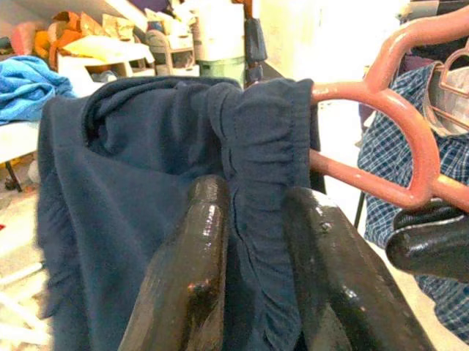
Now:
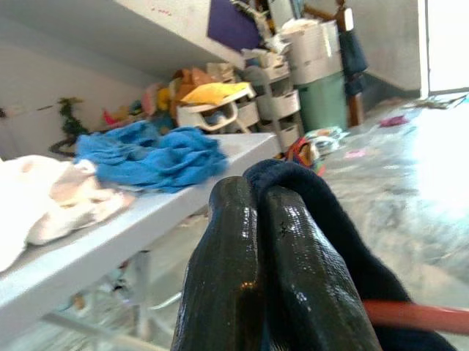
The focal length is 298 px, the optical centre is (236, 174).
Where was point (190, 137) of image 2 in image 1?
[31, 68]
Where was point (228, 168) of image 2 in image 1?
hidden
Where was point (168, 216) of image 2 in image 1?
out of view
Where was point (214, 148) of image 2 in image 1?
[60, 86]
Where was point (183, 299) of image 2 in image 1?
on the gripper
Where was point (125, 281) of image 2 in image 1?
out of view
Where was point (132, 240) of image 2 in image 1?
out of view
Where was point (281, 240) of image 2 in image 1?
on the gripper
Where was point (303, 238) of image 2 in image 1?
on the gripper
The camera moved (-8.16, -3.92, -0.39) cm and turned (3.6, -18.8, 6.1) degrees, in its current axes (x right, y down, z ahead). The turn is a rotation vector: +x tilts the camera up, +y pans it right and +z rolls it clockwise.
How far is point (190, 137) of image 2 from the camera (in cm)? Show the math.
In image 1: (31, 68)
Lens distortion: small
Without the rotation = (31, 68) rotated by (-3.6, 18.8, -6.1) degrees = (147, 116)
Shift in x = 147 − 190 = -43 px
Pixels from centre = 147 − 236 = -89 px
Depth = (focal length × move right − pixels from centre × move ahead) ÷ shift = (298 × (-8.16) − (-89) × (-0.39)) ÷ (-43) = (-2431.68 − 34.71) ÷ (-43) = -2466.39 ÷ (-43) = 57.4 cm
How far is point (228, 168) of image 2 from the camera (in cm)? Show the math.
In image 1: hidden, so can't triangulate
Estimated depth ≈ 55.6 cm
